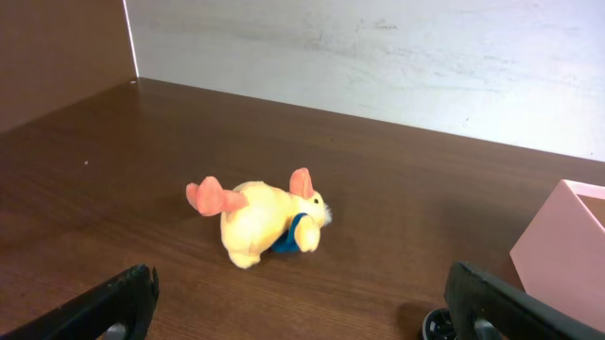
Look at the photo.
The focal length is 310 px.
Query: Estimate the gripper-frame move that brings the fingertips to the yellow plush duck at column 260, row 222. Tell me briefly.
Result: Go 0.039m to the left, 0.089m down and 0.153m forward.
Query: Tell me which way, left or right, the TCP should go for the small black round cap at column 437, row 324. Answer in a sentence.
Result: Horizontally, the small black round cap at column 437, row 324 is offset from the gripper to the right.
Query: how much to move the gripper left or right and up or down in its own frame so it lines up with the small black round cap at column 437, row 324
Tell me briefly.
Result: It's 0.104m to the right and 0.141m down.
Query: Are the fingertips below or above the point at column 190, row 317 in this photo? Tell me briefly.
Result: The fingertips appear above the point at column 190, row 317 in the photo.
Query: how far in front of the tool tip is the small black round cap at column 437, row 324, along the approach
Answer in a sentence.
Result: Along the gripper's pointing direction, the small black round cap at column 437, row 324 lies ahead of the fingertips by 0.091m.
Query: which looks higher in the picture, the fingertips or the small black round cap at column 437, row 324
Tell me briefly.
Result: In the picture, the fingertips appear higher than the small black round cap at column 437, row 324.
